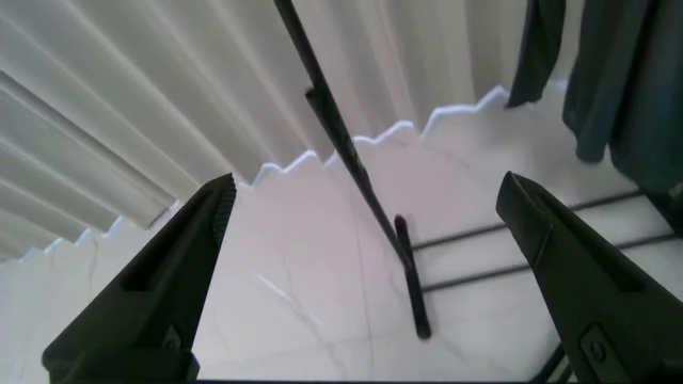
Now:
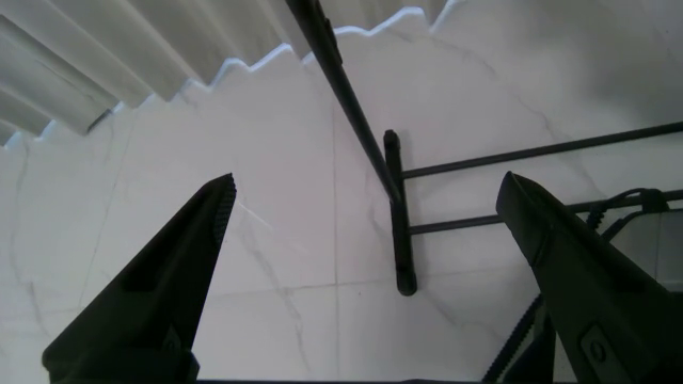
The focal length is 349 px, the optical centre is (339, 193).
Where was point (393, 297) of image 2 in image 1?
[413, 342]
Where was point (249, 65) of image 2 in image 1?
[282, 168]
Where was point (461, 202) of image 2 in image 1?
[457, 265]
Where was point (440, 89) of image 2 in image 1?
[432, 181]
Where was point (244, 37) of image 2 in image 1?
[280, 149]
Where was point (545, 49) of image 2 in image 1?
[505, 148]
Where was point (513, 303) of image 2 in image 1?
[505, 339]
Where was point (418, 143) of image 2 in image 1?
[421, 222]
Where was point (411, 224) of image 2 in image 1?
[422, 284]
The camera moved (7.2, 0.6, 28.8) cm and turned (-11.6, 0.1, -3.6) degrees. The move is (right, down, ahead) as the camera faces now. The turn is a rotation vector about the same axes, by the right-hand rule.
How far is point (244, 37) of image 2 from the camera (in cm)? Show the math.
In image 1: (280, 149)
Lens distortion: small
Without the rotation = (280, 149) rotated by (11.6, -0.1, 3.6) degrees = (282, 70)
Disparity in x = 282 - 244 = 38 px
Pixels from centre = 282 - 339 = -57 px
Depth = (focal length * move right - pixels from centre * move ahead) / disparity = (349 * 7.2 - (-57) * 28.8) / 38 = (2512.8 - (-1641.6)) / 38 = 4154.4 / 38 = 109.3 cm
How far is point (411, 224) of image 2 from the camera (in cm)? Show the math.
In image 1: (422, 284)
Lens distortion: small
Without the rotation = (422, 284) rotated by (11.6, -0.1, 3.6) degrees = (415, 216)
Disparity in y = 216 - 224 = -8 px, too small to triangulate
Estimated depth ~ 79.1 cm
